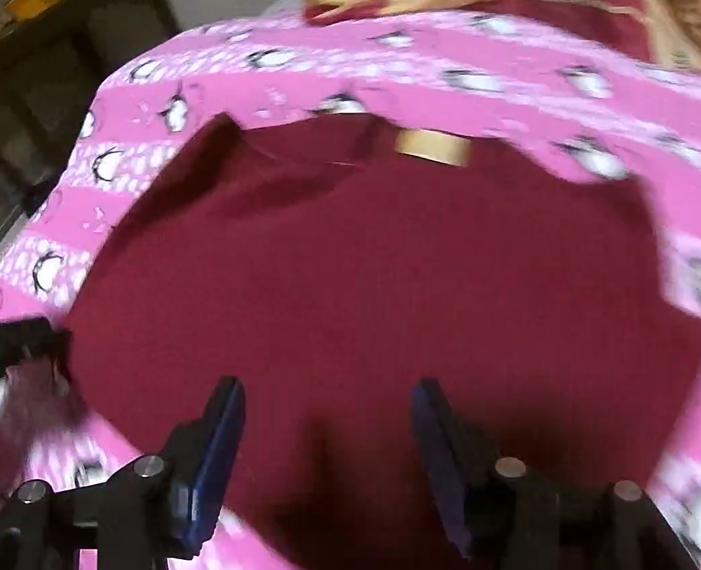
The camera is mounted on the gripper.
Q1. Does the pale neck label at pixel (432,148) fall at a range of less than 0.4m from the camera?
A: Yes
B: No
A1. A

Q2. The pale neck label at pixel (432,148) to pixel (300,428), how far?
A: 0.066m
B: 0.188m
C: 0.319m
D: 0.111m
A2. B

Q3. Report the point-to-point distance between pixel (664,174) and pixel (355,450).
A: 0.146m
B: 0.271m
A3. B

Q4. Where along the depth axis is pixel (355,450), counting from the camera?
A: 0.108m
B: 0.188m
A4. B

Q5. What's the camera's distance to pixel (331,321)?
A: 0.226m
B: 0.123m
A5. A

Q6. What depth would a depth sensor at the camera report for pixel (664,174)?
A: 0.221m
B: 0.991m
C: 2.098m
D: 0.469m
A6. A

Q7. Pixel (241,149) is how far from the camera?
A: 0.514m
B: 1.345m
C: 0.832m
D: 0.318m
A7. D

